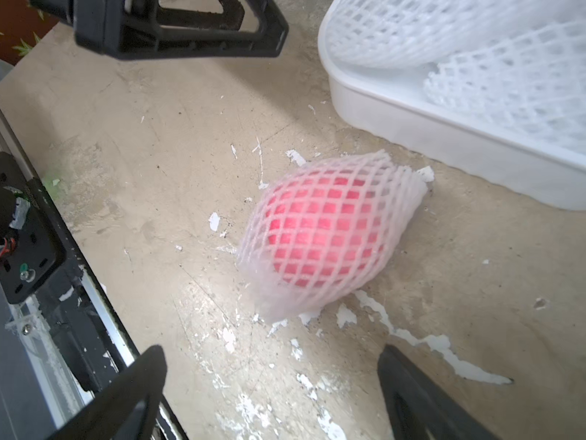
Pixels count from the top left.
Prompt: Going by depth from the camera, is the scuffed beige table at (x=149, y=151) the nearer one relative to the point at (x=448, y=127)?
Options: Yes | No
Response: No

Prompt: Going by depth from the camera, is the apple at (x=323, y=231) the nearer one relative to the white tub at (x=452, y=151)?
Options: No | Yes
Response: Yes

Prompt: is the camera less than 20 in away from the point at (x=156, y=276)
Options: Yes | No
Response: Yes

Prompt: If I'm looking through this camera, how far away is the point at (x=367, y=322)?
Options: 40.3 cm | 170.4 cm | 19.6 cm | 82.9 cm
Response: 19.6 cm

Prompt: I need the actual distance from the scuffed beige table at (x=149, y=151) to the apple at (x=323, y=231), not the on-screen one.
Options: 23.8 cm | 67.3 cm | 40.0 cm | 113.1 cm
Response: 23.8 cm

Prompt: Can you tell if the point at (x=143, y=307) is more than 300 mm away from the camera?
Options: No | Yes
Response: No

